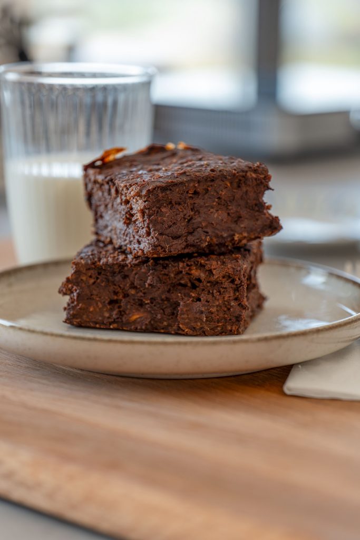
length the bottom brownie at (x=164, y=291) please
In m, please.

0.074

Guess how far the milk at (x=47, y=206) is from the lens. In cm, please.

52.9

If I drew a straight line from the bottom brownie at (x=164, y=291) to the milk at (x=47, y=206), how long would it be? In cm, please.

14.6

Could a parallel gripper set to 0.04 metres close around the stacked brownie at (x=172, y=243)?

no

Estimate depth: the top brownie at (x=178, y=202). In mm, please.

399

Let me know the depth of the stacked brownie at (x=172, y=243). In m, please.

0.398

